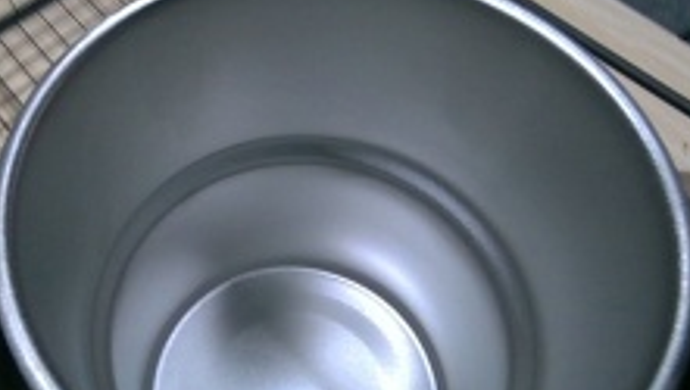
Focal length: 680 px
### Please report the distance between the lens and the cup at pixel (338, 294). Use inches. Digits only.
5.0

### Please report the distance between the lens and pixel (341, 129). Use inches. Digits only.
4.2

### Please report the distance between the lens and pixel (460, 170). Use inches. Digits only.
4.0

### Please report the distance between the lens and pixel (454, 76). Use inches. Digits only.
3.7

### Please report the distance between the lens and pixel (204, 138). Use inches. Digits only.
3.9

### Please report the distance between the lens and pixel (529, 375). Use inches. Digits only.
3.8

